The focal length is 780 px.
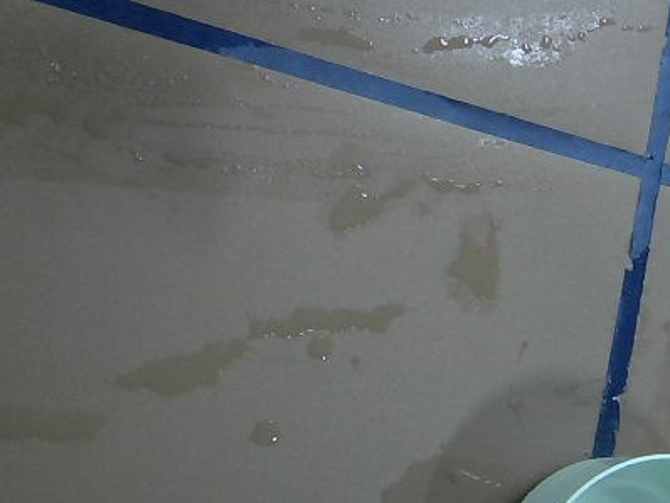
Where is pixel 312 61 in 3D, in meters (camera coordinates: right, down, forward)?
(-0.009, -0.074, 0.304)

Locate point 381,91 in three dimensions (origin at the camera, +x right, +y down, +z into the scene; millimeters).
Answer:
(18, -64, 310)

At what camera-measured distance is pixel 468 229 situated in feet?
1.05

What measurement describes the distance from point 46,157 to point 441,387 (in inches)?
6.79

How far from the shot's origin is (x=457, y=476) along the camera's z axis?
31.5 cm

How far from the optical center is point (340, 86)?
30.7 cm

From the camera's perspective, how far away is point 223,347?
0.29 metres

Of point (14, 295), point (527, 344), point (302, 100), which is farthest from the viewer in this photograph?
point (527, 344)

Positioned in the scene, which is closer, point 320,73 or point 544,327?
point 320,73

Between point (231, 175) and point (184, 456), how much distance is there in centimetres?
10.5

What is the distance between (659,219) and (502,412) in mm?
112

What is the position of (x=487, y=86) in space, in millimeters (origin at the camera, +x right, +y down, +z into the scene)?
(63, -69, 322)

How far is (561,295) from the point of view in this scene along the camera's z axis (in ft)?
1.08

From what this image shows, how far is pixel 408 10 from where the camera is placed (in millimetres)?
314

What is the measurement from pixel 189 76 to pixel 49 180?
6.2cm

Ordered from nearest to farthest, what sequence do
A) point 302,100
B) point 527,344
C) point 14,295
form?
point 14,295
point 302,100
point 527,344

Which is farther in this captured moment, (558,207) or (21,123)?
(558,207)

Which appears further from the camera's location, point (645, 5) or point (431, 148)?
point (645, 5)

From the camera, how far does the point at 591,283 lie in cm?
33.1

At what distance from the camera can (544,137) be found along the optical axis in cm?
32.7

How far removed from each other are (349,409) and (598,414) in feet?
0.36

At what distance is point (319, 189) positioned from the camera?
0.998ft

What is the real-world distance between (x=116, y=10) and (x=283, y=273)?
0.11 metres
